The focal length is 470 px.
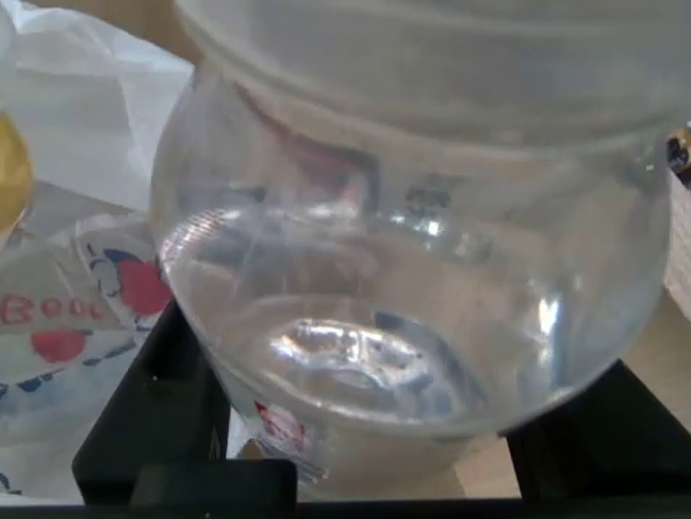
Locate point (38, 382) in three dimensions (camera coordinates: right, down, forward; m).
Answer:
(-0.148, 0.059, 0.212)

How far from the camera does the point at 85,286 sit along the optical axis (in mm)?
262

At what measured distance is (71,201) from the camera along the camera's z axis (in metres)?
0.269

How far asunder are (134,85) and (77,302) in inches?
5.11

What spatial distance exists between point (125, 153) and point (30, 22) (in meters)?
0.084

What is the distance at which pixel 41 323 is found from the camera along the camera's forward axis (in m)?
0.231

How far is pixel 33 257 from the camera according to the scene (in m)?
0.242

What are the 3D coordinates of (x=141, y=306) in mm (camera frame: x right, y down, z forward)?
(-128, 29, 282)

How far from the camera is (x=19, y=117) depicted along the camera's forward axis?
0.244m

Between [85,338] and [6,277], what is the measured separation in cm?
5.0

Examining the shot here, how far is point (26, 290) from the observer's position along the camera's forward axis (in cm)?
23.2

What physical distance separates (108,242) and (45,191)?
4.7 centimetres

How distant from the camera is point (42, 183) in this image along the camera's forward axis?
0.853ft

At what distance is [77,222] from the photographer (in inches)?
10.73

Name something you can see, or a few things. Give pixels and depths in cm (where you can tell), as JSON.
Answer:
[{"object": "clear bottle", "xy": [413, 274]}, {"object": "bag", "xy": [82, 339], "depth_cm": 24.3}]
